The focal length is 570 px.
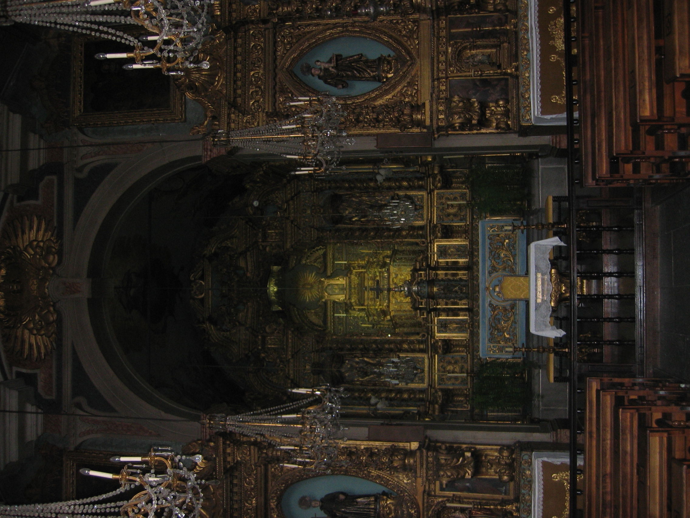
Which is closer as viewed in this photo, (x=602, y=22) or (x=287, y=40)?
(x=602, y=22)

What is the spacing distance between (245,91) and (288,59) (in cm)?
79

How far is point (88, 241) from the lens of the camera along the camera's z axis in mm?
8656

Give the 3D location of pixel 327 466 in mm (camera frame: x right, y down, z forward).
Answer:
(-239, 2845, 7805)

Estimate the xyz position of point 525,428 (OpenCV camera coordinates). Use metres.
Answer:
(2.46, 2.31, 7.76)

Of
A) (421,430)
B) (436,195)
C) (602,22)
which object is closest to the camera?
(602,22)

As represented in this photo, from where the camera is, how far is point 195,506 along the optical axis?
606cm

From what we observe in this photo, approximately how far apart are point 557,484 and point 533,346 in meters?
1.92

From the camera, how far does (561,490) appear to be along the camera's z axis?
742cm

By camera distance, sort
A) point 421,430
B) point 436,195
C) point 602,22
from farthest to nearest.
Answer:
point 436,195 → point 421,430 → point 602,22

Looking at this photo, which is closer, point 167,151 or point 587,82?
point 587,82

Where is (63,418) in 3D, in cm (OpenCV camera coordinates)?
(-430, 243, 870)

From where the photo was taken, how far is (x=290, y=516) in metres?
8.51

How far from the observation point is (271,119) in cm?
834

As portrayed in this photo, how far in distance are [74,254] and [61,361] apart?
1664 millimetres

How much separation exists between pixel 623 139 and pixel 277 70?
4924 mm

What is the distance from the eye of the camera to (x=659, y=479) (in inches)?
221

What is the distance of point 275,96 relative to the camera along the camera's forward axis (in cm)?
843

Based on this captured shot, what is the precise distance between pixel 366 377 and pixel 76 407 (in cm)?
457

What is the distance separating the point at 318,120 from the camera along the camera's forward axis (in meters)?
7.18

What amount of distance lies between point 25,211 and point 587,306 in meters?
8.52

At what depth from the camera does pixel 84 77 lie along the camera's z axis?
352 inches
